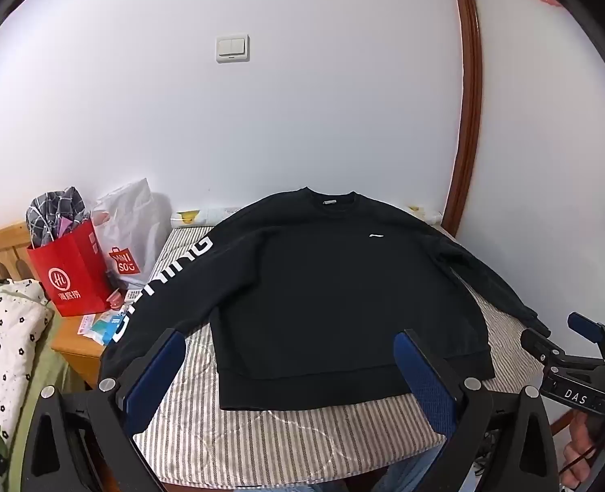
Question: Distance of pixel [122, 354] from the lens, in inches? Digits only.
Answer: 11.3

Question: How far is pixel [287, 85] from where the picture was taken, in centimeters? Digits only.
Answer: 57.4

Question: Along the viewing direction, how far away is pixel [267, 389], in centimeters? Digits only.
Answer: 27.8

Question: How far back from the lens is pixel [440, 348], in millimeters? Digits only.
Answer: 337

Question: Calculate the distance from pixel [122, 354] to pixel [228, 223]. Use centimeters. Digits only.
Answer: 41.9

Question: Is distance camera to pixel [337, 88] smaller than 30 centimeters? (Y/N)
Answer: N

